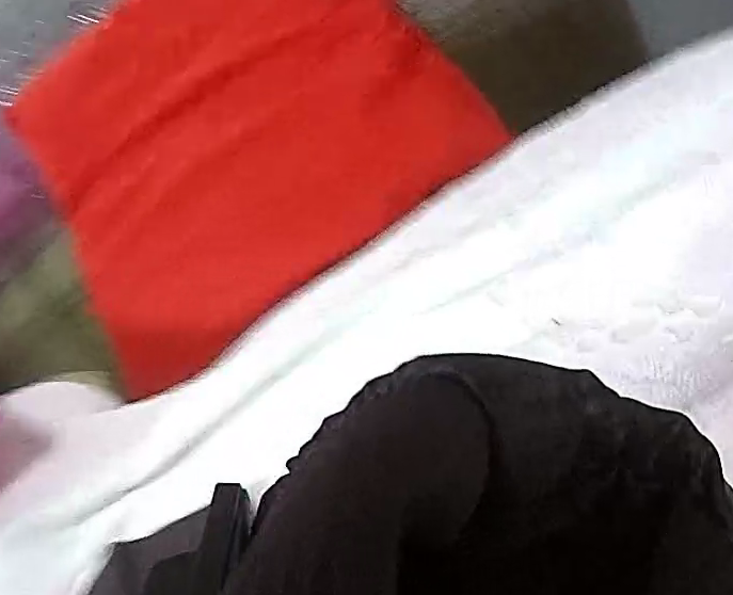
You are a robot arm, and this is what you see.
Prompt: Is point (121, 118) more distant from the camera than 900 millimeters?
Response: no

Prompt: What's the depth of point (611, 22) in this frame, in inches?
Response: 27.6 inches

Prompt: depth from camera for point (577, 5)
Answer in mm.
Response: 655 millimeters

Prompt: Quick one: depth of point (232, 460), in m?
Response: 0.372 meters

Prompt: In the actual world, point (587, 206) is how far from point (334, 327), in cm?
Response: 16.9 centimeters

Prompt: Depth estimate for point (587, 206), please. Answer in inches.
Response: 13.7 inches

